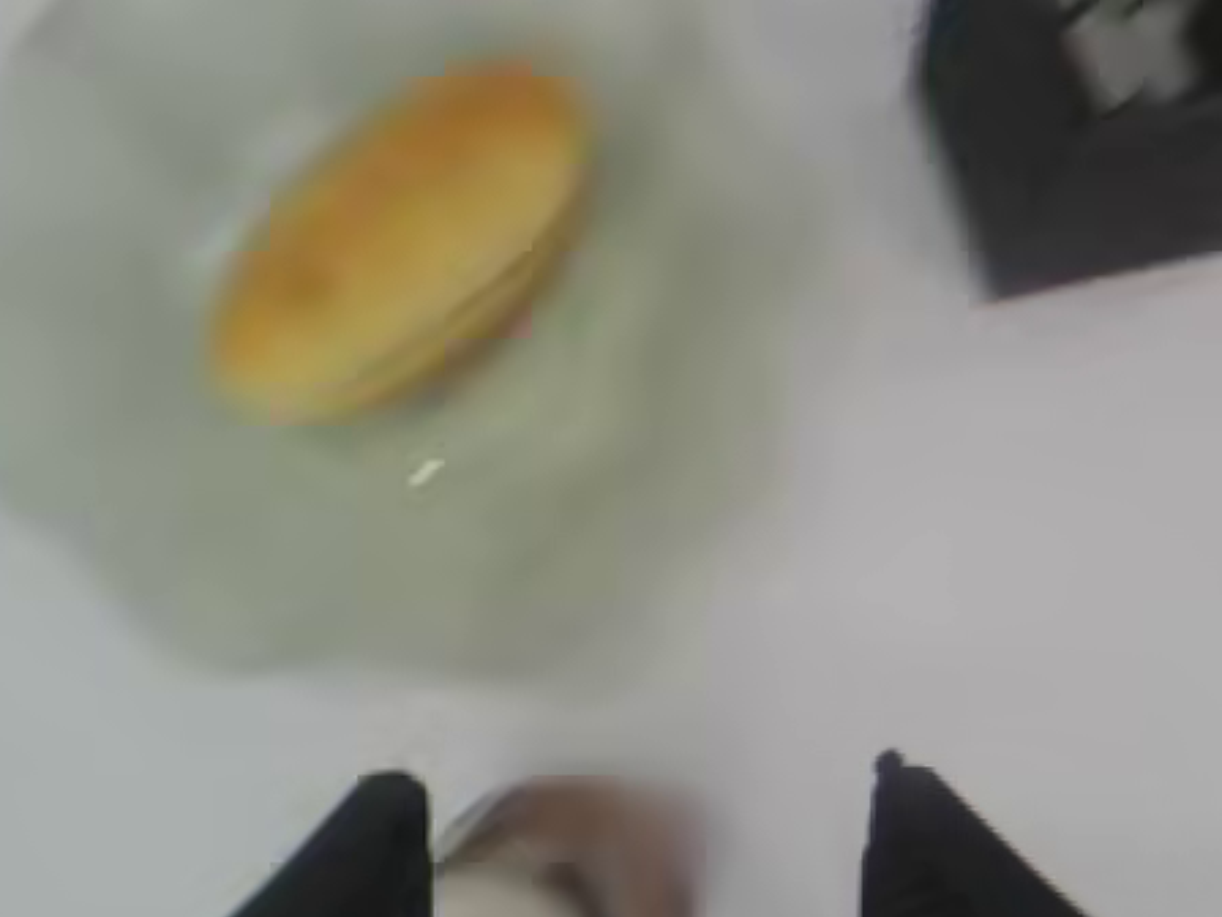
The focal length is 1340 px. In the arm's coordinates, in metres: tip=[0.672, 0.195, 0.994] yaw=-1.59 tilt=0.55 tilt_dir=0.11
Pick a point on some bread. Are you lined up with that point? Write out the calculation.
Bread: at (421, 236)
Going straight down, the gripper lands at: (704, 794)
Gap right in the picture: about -0.060 m
Gap up in the picture: about 0.122 m
Picture right, in the arm's axes = (cos(yaw), sin(yaw)) = (cos(-1.59), sin(-1.59)) = (-0.019, -1.000)
Picture up, in the arm's axes = (-sin(yaw), cos(yaw)) = (1.000, -0.019)
Move = gap right * picture right + gap up * picture up = -0.060 * (-0.019, -1.000) + 0.122 * (1.000, -0.019) = (0.123, 0.058) m
Goal = tip + move = (0.672, 0.195) + (0.123, 0.058) = (0.795, 0.253) m
Distance to move = sqrt(0.123^2 + 0.058^2) = 0.136 m
Lined up (within 0.02 m)? 0.136 >= 0.02, so no
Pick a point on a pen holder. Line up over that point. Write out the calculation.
Pen holder: at (1076, 195)
Going straight down, the gripper lands at: (704, 794)
Gap right in the picture: about 0.084 m
Gap up in the picture: about 0.135 m
Picture right, in the arm's axes = (cos(yaw), sin(yaw)) = (cos(-1.59), sin(-1.59)) = (-0.019, -1.000)
Picture up, in the arm's axes = (-sin(yaw), cos(yaw)) = (1.000, -0.019)
Move = gap right * picture right + gap up * picture up = 0.084 * (-0.019, -1.000) + 0.135 * (1.000, -0.019) = (0.133, -0.087) m
Goal = tip + move = (0.672, 0.195) + (0.133, -0.087) = (0.805, 0.108) m
Distance to move = sqrt(0.133^2 + (-0.087)^2) = 0.159 m
Lined up before moving (within 0.02 m)? 0.159 >= 0.02, so no
